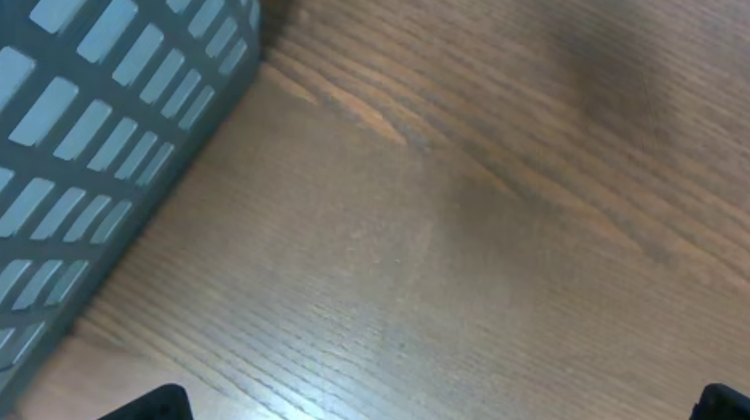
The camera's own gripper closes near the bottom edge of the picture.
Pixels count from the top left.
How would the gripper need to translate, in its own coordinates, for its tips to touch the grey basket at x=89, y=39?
Left 11.9 centimeters; up 5.4 centimeters; forward 11.7 centimeters
